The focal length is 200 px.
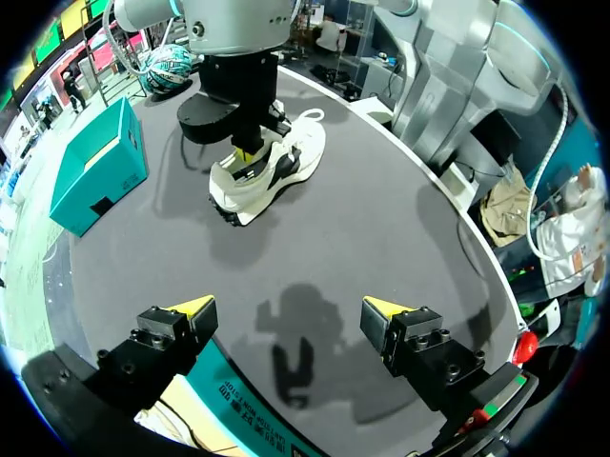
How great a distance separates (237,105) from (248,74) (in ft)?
0.107

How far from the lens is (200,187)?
1.283 ft

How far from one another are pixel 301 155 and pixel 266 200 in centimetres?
10.9

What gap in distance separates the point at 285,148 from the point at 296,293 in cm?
25.0

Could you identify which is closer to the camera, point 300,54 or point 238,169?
point 238,169

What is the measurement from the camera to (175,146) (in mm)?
441

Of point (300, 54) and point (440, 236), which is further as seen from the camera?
point (300, 54)

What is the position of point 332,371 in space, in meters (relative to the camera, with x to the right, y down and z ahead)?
(0.054, 0.236, 0.267)

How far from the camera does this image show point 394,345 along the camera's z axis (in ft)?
0.223

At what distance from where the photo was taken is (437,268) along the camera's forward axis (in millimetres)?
349

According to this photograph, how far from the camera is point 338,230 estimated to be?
1.214 feet

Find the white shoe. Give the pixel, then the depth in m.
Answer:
(272, 167), 0.316 m

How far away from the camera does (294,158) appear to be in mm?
352

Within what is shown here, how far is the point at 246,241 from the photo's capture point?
1.149ft

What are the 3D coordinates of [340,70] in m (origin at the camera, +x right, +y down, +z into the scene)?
(0.513, -1.945, 1.897)

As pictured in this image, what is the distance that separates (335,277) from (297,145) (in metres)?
0.255

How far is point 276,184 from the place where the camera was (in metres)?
0.359

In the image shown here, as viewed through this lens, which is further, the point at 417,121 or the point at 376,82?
the point at 376,82

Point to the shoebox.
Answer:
(237, 399)
